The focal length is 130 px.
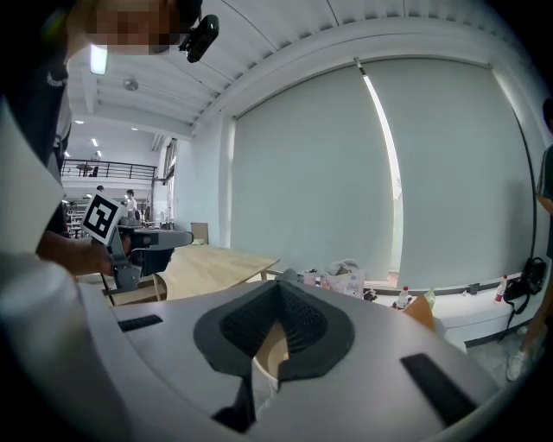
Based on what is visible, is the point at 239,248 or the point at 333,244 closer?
the point at 333,244

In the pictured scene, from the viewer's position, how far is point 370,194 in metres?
0.859

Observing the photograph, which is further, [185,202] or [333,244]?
[185,202]

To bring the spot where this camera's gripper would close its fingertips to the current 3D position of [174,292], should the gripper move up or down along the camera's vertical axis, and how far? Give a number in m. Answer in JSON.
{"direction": "down", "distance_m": 0.308}

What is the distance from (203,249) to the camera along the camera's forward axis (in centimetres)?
127.1

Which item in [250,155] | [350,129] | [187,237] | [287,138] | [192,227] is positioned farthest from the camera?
[192,227]

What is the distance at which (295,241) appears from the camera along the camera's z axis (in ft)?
3.974

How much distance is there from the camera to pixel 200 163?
190.3 centimetres

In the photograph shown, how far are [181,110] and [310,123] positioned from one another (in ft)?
7.563

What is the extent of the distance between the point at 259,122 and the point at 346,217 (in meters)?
1.507

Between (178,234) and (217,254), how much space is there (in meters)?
1.068

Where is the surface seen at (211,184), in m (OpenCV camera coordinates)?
(-0.913, -0.455, 1.666)

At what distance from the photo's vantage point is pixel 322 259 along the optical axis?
42.30 inches

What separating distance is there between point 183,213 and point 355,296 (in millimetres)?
3126

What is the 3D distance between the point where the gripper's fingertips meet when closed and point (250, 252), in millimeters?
1507

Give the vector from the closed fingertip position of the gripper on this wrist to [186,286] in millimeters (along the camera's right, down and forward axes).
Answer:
(-463, 305, 440)

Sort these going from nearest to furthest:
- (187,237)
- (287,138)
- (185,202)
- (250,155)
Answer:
(187,237), (287,138), (250,155), (185,202)

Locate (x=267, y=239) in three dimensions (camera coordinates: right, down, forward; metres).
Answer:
(-0.105, 0.242, 1.384)

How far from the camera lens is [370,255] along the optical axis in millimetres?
873

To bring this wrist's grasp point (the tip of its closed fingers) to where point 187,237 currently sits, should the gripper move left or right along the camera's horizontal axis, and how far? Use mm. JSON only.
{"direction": "left", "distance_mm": 153}

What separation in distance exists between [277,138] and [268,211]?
2.616ft

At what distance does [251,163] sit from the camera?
4.926 ft

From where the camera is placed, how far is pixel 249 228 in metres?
1.531

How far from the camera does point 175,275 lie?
63.9cm

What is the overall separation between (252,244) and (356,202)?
1.165 m

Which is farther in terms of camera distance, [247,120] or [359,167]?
[247,120]

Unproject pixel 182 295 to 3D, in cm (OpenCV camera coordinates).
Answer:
(-43.1, 35.9, 46.4)
